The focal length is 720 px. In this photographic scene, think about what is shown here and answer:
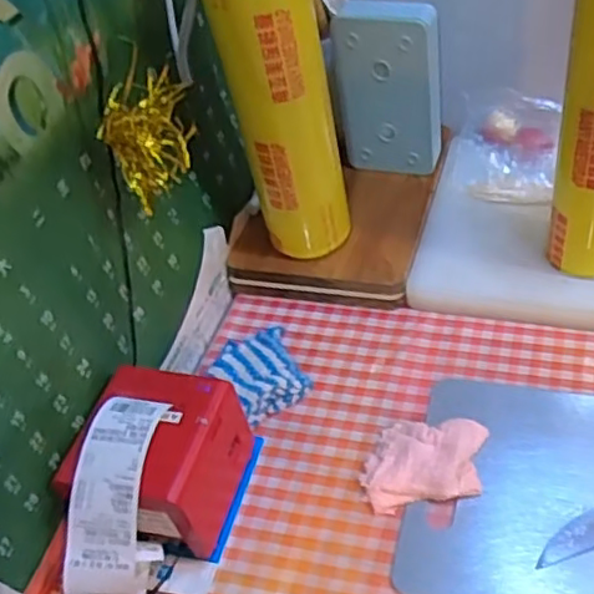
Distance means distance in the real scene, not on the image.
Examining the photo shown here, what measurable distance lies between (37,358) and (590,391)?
51.7cm

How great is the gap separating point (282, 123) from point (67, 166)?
0.706 feet

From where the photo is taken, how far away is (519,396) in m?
0.716

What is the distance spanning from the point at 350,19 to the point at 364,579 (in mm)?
626

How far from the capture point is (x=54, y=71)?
62.8cm

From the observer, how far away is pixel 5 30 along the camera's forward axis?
22.82 inches

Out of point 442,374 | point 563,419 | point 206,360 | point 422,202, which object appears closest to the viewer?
point 563,419

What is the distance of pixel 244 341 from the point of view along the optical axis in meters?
0.822

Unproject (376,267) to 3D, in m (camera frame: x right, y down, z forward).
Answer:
(0.097, -0.035, 0.859)

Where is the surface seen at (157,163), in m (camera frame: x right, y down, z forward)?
(-0.117, -0.113, 0.652)

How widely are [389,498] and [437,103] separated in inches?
19.53

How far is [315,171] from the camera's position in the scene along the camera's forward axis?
2.641ft

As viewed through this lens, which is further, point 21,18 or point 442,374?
point 442,374

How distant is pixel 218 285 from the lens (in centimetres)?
88.1

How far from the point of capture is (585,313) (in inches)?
29.98

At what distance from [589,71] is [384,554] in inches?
18.94

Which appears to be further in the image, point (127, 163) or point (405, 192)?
point (405, 192)

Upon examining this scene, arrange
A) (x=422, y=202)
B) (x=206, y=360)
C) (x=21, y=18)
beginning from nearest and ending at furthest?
(x=21, y=18) < (x=206, y=360) < (x=422, y=202)

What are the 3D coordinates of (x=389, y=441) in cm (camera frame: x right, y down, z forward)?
(9.1, 14.2, 69.3)

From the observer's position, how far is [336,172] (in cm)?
83.1

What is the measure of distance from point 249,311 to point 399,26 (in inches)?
14.60

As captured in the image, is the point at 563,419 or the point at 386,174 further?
the point at 386,174

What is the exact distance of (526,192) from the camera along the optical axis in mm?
894
